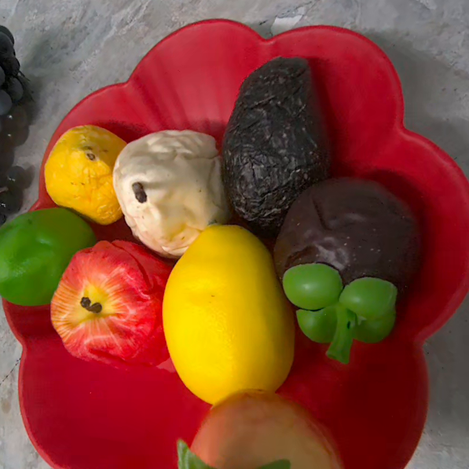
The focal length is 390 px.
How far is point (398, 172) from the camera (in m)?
0.180
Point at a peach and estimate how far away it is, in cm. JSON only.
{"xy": [259, 454], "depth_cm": 10.4}
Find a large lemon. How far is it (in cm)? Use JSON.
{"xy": [224, 313], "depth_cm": 17.6}
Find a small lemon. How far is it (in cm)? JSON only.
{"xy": [81, 175], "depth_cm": 21.8}
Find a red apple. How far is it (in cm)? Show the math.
Location: (107, 304)
Edge pixels: (49, 311), (160, 299)
Apparent span = √((160 - 49)² + (311 - 299)²) = 112 px
Physical span ≈ 6.1 cm
Distance = focal length · physical span / apparent span = 390 · 6.1 / 112 = 21.2 cm
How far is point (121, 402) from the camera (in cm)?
23.3
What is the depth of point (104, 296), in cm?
19.6
